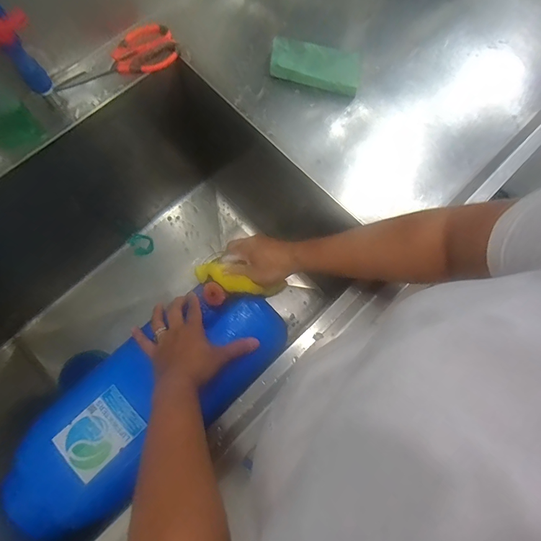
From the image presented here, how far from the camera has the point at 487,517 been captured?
13.9 cm

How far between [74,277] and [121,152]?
1.033ft

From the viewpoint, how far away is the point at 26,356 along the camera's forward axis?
2.548 feet

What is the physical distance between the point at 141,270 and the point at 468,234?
0.734m

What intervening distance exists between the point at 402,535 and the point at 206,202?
85.6cm

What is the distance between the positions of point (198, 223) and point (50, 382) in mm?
485

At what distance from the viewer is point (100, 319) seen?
2.767 feet

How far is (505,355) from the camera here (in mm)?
169

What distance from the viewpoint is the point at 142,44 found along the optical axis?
569 mm

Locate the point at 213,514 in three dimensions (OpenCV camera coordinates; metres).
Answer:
(-0.046, 0.194, 0.279)

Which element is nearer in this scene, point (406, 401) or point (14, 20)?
point (406, 401)

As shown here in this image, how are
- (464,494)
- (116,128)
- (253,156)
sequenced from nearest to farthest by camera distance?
(464,494) → (253,156) → (116,128)

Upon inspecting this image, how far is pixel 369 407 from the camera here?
7.83 inches

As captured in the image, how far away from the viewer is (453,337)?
188 mm

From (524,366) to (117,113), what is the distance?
2.930 feet

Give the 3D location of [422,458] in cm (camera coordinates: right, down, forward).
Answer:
(7.2, 8.9, 16.6)

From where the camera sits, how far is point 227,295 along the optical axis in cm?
53.1

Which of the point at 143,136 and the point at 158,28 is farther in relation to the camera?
the point at 143,136

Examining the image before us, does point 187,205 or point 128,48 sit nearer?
point 128,48

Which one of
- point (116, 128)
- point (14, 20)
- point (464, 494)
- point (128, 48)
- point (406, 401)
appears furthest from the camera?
point (116, 128)

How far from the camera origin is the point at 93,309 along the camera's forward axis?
2.744 feet

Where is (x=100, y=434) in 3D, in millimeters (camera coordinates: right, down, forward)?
(-222, 214, 458)

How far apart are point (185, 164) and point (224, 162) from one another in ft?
0.556
